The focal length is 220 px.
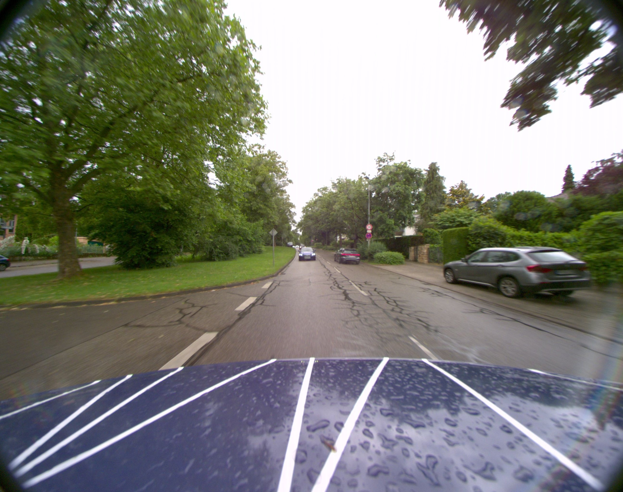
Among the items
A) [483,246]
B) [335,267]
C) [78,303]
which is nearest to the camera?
[78,303]

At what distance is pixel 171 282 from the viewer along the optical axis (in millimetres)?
9603

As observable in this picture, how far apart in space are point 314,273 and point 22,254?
32.2 m

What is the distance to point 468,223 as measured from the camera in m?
17.1

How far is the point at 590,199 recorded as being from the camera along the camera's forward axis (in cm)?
1305

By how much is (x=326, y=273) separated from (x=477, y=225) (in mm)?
9372

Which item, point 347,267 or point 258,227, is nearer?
point 347,267

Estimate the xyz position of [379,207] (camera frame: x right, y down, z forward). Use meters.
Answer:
(6.68, -4.03, 21.83)

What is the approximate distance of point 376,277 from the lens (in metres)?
11.7

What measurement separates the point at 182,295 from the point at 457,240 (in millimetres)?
14870

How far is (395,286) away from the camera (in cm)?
928

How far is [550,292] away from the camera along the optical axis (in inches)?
232

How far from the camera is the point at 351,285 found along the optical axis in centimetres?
903

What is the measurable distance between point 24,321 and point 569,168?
74439mm

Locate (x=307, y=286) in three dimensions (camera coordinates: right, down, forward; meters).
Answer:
(-0.22, 1.60, 9.21)

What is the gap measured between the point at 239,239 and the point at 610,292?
2603 cm

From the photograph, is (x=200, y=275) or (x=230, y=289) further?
(x=200, y=275)

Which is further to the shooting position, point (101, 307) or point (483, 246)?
point (483, 246)

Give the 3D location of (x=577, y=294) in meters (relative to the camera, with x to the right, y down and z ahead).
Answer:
(7.05, 1.22, 5.83)

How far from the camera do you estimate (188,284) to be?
9074 millimetres

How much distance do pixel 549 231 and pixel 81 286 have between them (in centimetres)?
2511

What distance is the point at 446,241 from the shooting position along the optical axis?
1468 cm

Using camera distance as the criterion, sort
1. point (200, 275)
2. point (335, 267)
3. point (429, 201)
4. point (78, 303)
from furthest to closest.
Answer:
point (429, 201)
point (335, 267)
point (200, 275)
point (78, 303)
